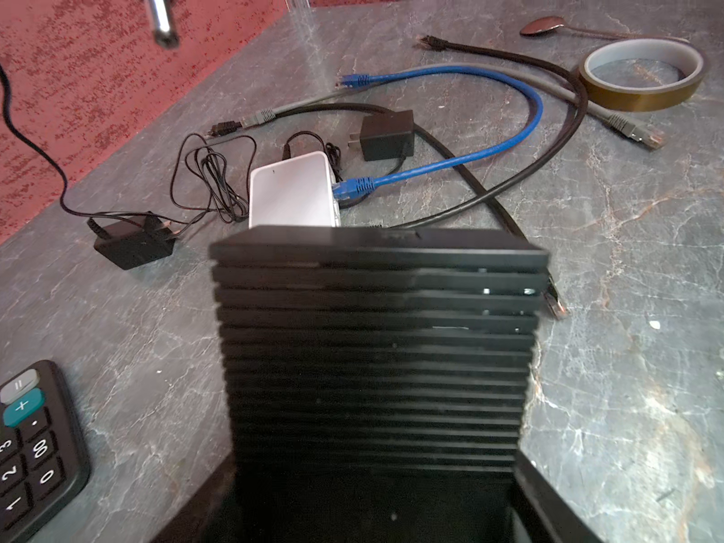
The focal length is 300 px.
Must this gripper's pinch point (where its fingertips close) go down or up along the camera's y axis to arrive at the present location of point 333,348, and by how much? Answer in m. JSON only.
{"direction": "up", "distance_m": 0.034}

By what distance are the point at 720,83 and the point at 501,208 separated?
0.224 meters

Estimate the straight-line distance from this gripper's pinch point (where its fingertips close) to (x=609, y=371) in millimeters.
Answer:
145

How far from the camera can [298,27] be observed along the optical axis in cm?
56.0

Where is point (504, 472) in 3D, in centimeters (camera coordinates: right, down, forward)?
(3.4, 4.5, 7.2)

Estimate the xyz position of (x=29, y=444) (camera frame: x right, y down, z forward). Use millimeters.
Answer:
(-212, 103, 201)

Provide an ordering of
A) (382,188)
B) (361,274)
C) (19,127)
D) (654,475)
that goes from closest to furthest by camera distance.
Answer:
(361,274), (654,475), (382,188), (19,127)

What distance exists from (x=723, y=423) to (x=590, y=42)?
360 mm

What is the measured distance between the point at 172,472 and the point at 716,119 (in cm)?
45.0

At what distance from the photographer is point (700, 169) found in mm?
209

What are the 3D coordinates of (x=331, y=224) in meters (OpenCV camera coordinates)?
(-0.022, -0.033, 0.229)

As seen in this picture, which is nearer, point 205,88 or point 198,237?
point 198,237

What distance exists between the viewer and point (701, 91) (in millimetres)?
247

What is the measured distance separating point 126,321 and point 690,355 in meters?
0.385

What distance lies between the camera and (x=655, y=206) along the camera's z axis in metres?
0.203

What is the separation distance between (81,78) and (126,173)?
0.149 m

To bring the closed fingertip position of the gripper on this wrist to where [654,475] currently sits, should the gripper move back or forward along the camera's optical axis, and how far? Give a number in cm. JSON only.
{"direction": "forward", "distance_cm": 3.9}

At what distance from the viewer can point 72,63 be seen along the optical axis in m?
0.414

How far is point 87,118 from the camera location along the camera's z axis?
1.452ft

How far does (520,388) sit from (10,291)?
1.574 ft

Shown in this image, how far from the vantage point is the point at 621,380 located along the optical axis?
0.510ft

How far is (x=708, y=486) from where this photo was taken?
5.02 inches

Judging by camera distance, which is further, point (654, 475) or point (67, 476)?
point (67, 476)

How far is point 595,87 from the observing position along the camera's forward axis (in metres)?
0.262

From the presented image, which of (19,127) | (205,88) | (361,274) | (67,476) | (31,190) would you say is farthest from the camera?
(205,88)

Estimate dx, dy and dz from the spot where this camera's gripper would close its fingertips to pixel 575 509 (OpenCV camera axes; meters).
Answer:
(0.094, 0.049, 0.040)

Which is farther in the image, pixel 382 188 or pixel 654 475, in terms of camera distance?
pixel 382 188
